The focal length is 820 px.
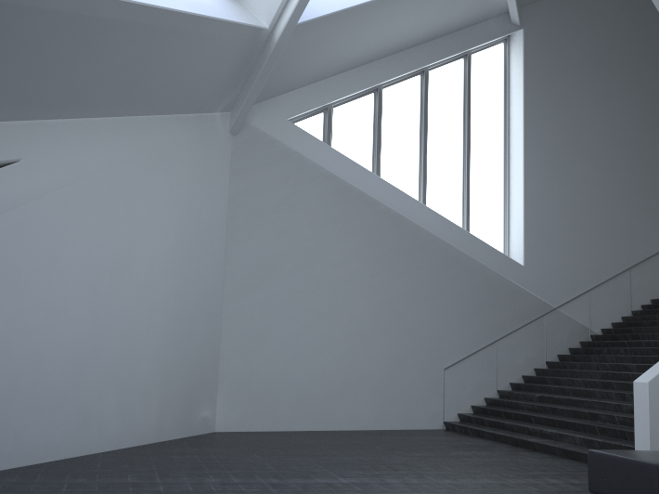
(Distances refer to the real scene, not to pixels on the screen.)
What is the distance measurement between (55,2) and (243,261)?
7.54m

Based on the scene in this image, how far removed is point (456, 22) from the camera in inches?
732

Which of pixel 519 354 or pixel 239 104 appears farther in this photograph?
pixel 519 354

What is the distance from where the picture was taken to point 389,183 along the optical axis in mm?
17604

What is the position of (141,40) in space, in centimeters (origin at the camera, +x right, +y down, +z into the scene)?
(-252, -277, 1095)

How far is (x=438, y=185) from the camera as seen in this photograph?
19.1m

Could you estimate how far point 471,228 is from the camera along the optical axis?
19445mm

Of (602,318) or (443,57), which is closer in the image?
(443,57)

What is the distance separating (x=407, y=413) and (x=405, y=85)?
7339 mm

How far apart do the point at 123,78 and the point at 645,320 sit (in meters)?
14.2

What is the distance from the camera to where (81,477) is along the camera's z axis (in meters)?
9.19

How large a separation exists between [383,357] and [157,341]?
18.6 ft

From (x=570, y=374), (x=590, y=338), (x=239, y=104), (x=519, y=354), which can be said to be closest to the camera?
(x=239, y=104)

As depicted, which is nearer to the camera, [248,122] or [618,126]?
[248,122]

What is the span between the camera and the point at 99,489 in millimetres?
8462

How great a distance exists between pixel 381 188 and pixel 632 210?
7.94 metres

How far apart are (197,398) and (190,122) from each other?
4800mm

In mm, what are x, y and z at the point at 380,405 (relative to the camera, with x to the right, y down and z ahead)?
(1032, 3230, 16945)

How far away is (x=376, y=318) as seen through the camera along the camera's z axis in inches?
673

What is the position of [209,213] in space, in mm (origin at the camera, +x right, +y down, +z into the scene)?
(-2169, -613, 14813)

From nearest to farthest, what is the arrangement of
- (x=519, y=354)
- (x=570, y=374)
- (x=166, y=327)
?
(x=166, y=327), (x=570, y=374), (x=519, y=354)

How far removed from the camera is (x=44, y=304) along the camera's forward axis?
10.2 meters

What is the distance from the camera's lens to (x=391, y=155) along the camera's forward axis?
18459 millimetres
